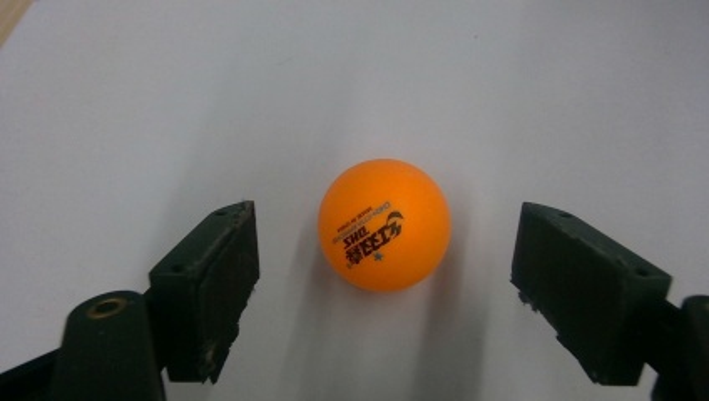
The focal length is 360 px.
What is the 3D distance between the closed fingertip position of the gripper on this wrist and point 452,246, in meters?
0.03

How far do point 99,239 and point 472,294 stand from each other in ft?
0.49

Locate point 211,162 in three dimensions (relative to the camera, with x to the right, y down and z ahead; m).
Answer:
(-0.061, -0.016, 0.155)

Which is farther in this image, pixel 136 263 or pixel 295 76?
pixel 295 76

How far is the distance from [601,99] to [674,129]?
2.8 centimetres

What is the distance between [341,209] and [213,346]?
0.05m

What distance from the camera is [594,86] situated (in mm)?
150

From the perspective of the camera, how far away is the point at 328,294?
5.14 inches

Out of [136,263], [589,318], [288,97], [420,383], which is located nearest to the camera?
[589,318]

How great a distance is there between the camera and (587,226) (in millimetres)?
79

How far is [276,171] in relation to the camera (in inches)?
5.94

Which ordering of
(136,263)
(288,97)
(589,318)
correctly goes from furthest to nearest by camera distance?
(288,97) > (136,263) > (589,318)

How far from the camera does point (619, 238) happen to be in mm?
127

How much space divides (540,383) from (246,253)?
0.10 m

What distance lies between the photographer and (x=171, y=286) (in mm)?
64

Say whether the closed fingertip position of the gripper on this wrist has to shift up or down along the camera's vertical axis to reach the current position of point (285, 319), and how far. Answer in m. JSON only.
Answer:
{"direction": "down", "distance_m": 0.035}

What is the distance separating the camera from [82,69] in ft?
0.60

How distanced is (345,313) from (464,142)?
81mm

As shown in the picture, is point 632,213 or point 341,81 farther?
point 341,81

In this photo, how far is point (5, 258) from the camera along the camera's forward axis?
149mm

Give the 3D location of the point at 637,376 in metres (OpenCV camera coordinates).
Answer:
(0.053, 0.033, 0.067)

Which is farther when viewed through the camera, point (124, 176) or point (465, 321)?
point (124, 176)

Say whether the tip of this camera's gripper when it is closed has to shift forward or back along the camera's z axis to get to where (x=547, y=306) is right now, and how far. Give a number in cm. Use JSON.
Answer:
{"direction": "back", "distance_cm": 3.0}

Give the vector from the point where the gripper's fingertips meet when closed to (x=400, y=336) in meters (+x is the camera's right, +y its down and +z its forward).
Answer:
(0.006, 0.039, 0.009)

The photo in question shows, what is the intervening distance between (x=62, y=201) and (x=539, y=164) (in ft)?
0.66

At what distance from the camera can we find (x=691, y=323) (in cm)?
5.8

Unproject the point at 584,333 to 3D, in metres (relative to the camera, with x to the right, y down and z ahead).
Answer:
(0.046, 0.027, 0.072)
